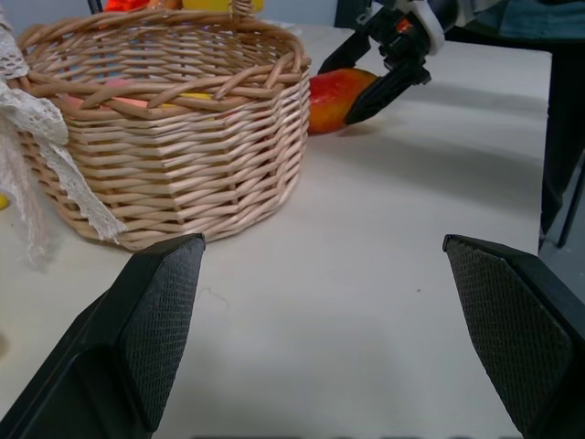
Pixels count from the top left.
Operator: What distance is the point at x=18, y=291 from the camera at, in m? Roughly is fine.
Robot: Approx. 0.20m
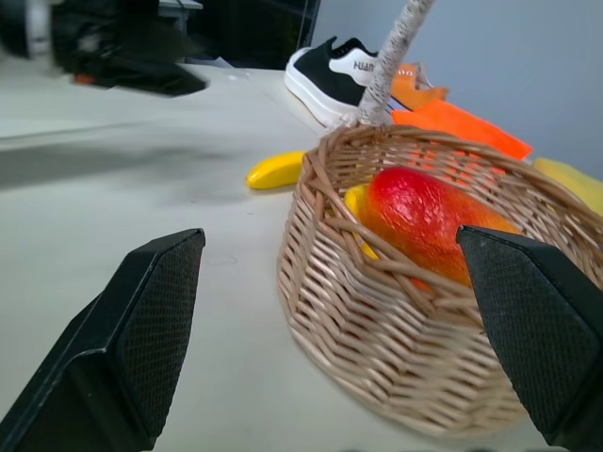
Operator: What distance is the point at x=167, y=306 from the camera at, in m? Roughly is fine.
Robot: Approx. 0.07m
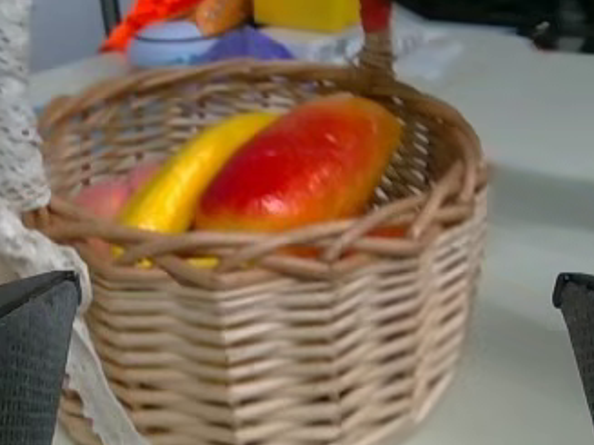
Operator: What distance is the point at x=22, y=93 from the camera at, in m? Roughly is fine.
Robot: Approx. 0.21m
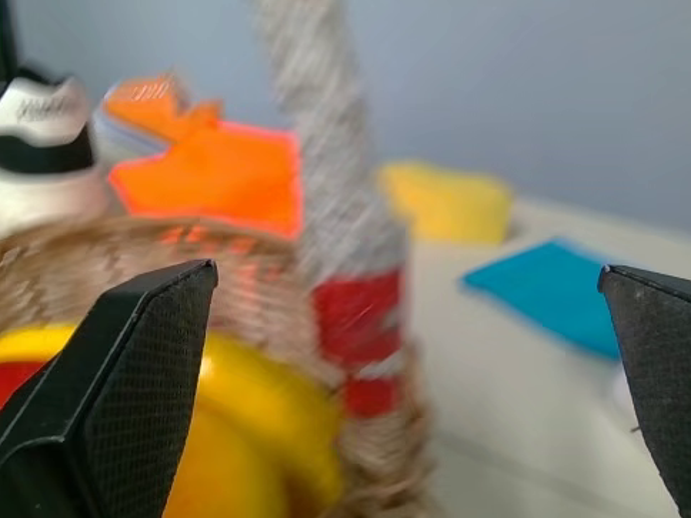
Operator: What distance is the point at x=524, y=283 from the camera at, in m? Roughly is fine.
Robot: Approx. 0.42m
